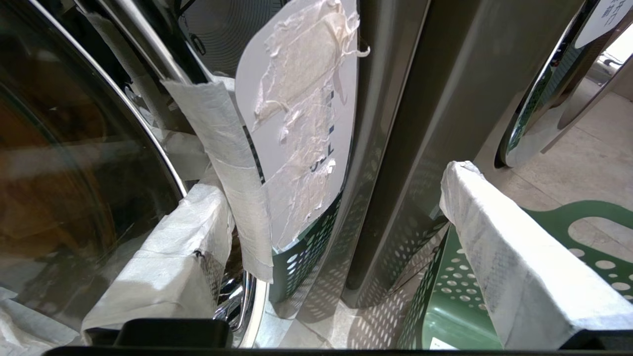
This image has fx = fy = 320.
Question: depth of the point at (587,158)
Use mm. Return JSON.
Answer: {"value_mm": 919}

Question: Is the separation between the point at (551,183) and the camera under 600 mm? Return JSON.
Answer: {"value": false}

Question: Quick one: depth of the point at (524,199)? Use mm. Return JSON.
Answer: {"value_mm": 816}

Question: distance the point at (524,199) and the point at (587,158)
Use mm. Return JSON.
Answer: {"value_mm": 290}

